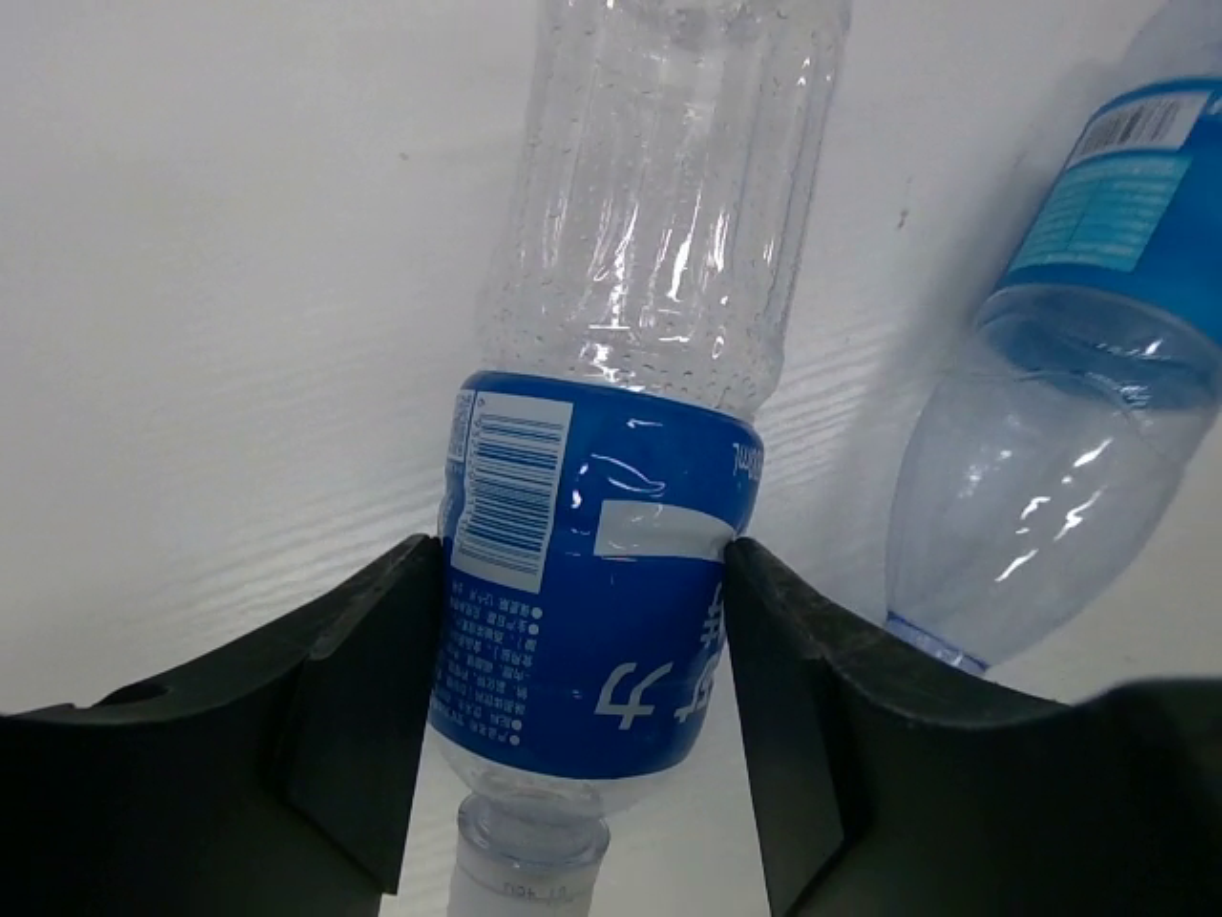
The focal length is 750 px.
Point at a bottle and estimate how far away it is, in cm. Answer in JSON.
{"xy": [604, 467], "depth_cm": 12.3}
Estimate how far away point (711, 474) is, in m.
0.13
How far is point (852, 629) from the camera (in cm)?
9.5
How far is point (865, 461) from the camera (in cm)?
22.7
